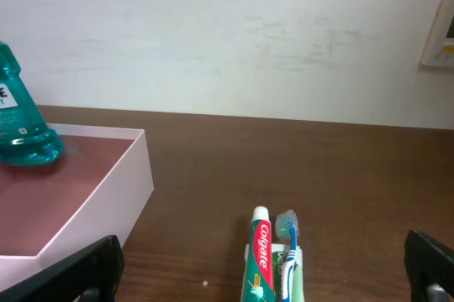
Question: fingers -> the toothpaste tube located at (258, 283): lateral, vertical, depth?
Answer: 0.4cm right, 11.5cm down and 8.0cm forward.

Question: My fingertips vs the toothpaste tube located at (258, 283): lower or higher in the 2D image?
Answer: Higher.

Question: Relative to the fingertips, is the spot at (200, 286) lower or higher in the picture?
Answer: Lower.

